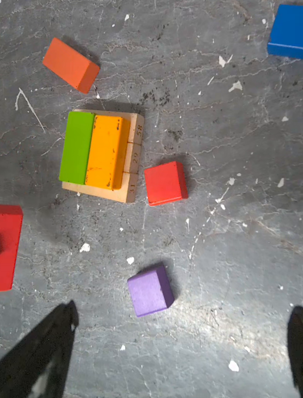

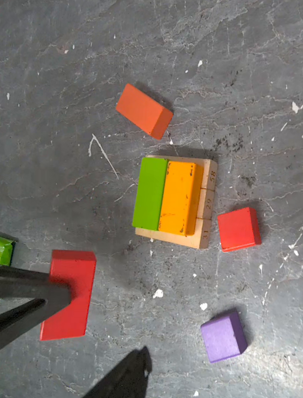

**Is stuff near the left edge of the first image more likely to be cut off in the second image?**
no

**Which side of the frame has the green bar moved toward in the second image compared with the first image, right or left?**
right

